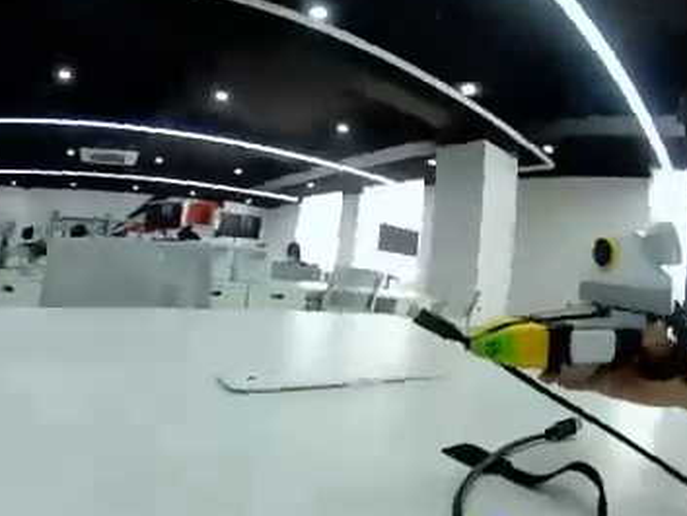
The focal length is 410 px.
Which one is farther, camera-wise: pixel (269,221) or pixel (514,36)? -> Pixel (269,221) is deeper.
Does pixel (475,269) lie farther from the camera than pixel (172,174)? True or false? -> false
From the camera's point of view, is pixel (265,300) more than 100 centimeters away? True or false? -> true
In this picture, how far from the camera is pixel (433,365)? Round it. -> The depth is 59 centimeters.
